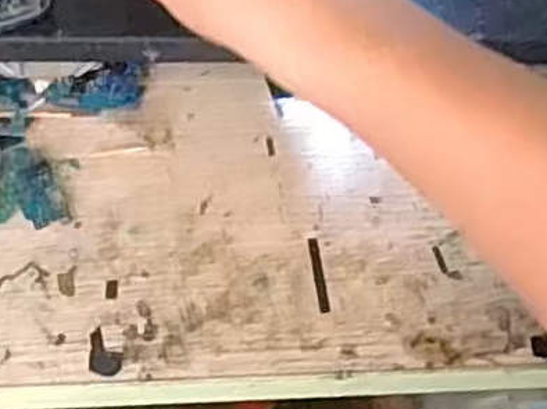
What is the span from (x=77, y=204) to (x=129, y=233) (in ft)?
0.094

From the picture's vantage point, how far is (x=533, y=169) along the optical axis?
0.999 ft

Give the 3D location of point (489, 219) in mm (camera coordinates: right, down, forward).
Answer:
(75, 5, 320)

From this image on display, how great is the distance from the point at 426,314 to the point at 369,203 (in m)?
0.058

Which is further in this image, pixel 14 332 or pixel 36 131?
pixel 36 131

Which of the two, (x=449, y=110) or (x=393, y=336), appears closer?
(x=449, y=110)

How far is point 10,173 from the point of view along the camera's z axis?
40.2 centimetres

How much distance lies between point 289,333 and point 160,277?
60mm

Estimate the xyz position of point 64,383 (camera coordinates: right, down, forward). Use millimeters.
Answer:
(-84, 72, 355)

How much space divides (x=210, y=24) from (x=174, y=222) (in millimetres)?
94

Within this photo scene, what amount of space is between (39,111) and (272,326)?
154 millimetres

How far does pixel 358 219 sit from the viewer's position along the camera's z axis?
1.334 feet

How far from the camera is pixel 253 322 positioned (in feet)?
1.232

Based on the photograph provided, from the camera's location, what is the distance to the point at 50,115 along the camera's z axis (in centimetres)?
42.1

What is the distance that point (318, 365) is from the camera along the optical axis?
369mm

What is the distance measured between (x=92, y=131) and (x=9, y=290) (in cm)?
8.9

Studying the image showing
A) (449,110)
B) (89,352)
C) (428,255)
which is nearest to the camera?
(449,110)

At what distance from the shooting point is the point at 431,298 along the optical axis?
388mm

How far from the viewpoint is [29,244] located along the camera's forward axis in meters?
0.386

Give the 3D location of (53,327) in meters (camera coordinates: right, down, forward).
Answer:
(-0.091, 0.051, 0.366)

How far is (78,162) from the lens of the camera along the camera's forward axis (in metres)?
0.410

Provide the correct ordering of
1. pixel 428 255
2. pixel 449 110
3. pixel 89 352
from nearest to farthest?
pixel 449 110
pixel 89 352
pixel 428 255
